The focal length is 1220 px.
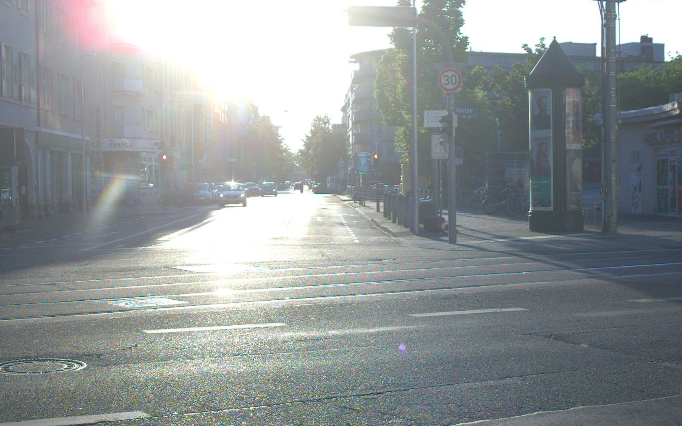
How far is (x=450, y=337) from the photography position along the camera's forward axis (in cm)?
1156

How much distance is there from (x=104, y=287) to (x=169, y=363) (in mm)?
7484

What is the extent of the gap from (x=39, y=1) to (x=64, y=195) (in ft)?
32.7

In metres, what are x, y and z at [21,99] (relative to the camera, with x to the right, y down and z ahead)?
(-12.57, -4.31, 48.28)

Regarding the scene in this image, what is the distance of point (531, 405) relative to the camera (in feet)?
27.2

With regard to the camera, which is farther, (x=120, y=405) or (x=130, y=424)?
(x=120, y=405)

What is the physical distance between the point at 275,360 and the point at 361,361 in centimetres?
77

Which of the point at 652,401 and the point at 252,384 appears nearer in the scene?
the point at 652,401

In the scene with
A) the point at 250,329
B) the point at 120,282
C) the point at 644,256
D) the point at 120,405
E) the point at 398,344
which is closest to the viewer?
the point at 120,405

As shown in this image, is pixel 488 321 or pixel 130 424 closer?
pixel 130 424

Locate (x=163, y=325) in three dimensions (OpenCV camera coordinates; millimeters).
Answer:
(-1777, 1177, 12329)

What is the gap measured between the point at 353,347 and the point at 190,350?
1472mm

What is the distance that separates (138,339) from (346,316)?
261cm

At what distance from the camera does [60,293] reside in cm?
1610

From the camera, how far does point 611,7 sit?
31510 mm

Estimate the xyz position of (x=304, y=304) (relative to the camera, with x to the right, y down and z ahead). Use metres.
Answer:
(-0.40, 1.12, 14.25)

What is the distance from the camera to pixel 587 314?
13.3 meters

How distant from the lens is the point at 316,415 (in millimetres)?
8000

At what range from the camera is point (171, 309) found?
14.0 metres

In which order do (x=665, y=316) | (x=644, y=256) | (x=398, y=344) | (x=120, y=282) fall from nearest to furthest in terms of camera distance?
(x=398, y=344) < (x=665, y=316) < (x=120, y=282) < (x=644, y=256)

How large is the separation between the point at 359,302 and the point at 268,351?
3.91m

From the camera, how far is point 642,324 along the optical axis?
491 inches

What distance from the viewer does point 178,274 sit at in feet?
63.5
